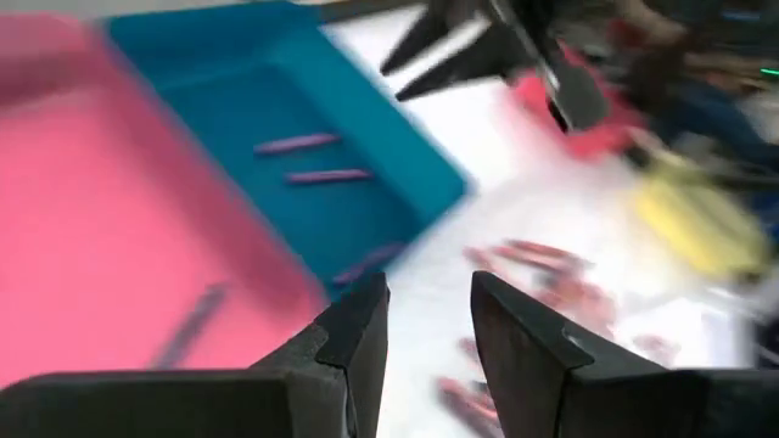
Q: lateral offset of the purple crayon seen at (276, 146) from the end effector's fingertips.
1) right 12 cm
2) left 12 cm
2)
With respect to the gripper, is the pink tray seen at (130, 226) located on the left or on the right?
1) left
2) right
1)
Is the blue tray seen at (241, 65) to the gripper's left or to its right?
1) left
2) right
1)
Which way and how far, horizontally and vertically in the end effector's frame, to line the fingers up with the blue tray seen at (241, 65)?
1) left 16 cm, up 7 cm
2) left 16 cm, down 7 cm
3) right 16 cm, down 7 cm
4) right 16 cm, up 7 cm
1)
